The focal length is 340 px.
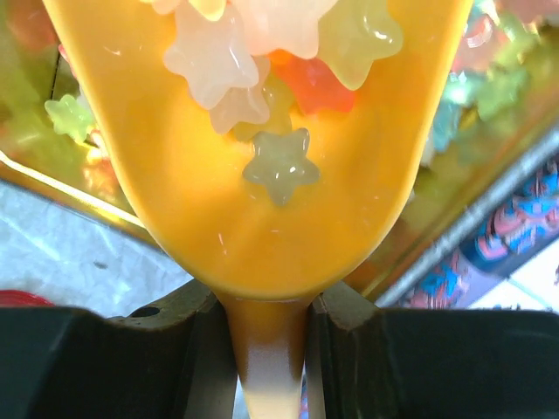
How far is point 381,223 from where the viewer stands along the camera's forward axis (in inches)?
2.97

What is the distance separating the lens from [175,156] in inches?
2.97

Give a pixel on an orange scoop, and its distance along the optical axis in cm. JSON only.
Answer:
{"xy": [262, 201], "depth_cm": 8.5}

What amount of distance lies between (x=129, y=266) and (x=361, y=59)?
20.2 cm

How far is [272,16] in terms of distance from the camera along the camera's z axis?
63mm

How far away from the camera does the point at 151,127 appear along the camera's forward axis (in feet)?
0.232

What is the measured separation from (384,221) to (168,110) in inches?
2.05

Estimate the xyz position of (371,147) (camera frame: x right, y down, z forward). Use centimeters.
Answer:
(1.9, -1.3, 7.5)

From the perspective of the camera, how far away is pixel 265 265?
3.10 inches

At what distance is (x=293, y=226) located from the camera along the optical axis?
83 millimetres

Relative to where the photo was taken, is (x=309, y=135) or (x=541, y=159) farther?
(x=541, y=159)

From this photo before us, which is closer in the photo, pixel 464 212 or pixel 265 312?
pixel 265 312

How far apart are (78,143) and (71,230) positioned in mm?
67

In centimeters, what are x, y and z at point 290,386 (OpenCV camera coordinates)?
(0.1, 5.8, 11.0)

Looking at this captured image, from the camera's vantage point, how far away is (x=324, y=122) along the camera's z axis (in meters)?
0.077

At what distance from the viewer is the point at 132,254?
21.3 centimetres

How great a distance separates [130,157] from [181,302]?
0.118 feet

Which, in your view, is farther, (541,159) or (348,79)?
(541,159)
